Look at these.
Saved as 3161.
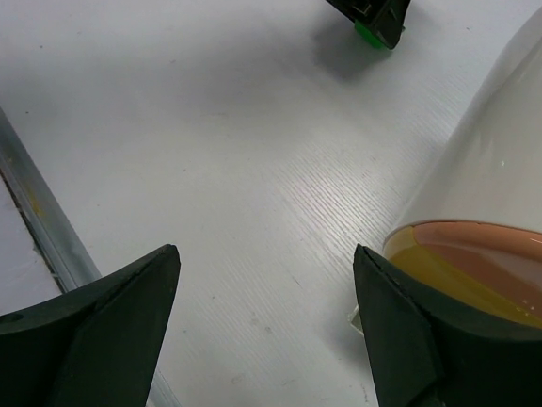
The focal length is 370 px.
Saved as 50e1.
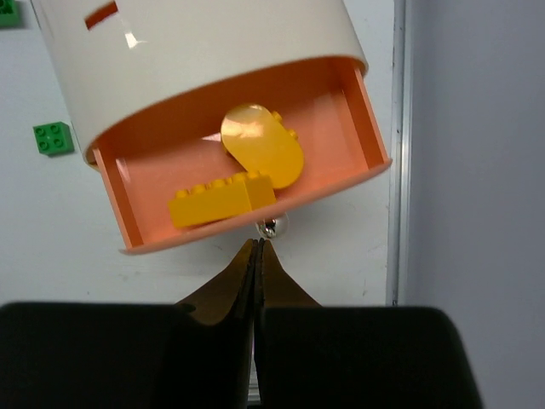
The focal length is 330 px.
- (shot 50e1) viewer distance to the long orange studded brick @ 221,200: 20.0 cm
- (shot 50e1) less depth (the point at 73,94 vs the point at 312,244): The point at 73,94
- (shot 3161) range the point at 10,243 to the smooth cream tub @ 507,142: 46.8 cm
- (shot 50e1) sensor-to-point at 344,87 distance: 25.6 cm
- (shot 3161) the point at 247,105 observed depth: 42.1 cm
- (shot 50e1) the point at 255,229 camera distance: 43.2 cm
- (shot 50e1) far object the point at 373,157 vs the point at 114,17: The point at 373,157
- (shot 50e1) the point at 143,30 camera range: 17.4 cm
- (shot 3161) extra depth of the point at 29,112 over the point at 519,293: 30.0 cm
